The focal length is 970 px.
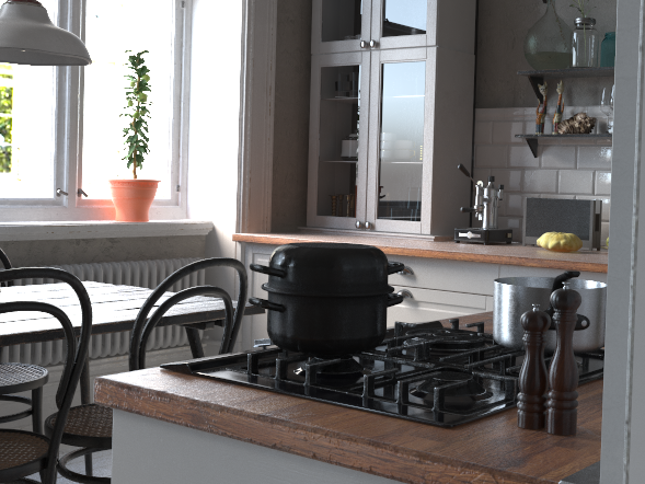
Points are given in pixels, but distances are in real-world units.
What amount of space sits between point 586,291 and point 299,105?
3872 mm

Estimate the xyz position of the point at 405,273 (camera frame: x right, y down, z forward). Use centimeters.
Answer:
(35, 13, 412)

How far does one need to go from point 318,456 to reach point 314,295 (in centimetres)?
28

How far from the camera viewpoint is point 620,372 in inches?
33.1

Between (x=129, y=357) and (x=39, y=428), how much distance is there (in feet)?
3.32

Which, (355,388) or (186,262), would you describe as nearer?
(355,388)

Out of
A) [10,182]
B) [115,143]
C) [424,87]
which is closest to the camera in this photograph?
[424,87]

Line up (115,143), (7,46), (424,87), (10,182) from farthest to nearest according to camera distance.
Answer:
(115,143), (10,182), (424,87), (7,46)

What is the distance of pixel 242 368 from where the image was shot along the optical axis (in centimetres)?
139

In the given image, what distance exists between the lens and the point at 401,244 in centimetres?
427

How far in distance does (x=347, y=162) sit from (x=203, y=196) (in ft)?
2.46

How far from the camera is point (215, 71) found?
16.1ft

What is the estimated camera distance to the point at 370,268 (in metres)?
1.33

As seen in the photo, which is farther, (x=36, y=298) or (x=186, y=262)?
(x=186, y=262)

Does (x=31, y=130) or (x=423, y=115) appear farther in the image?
(x=31, y=130)

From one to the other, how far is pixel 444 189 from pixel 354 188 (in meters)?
0.50

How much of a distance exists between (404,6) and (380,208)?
1.00 meters

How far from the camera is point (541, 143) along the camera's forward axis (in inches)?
181

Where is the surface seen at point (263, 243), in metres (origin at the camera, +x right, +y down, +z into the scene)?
(-0.27, 0.01, 4.64)

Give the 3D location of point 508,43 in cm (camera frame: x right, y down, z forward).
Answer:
(93, -99, 474)

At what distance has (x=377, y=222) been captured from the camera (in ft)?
15.8

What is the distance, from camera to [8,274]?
7.10ft

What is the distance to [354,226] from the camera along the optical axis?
491 centimetres
